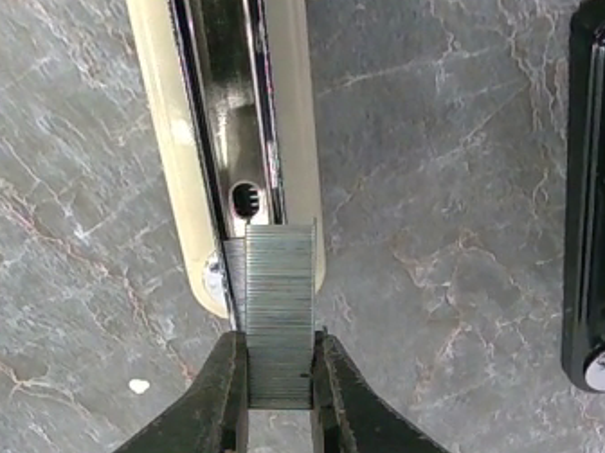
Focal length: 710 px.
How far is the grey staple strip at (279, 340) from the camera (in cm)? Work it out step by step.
True span ≈ 3.6 cm
Edges: (279, 225), (279, 408)
Span in pixels = 408 - 225 = 183 px
Distance = focal length × true span / span in pixels = 710 × 3.6 / 183 = 14.0 cm
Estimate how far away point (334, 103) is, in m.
0.161
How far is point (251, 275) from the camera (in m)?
0.130
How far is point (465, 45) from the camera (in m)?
0.155
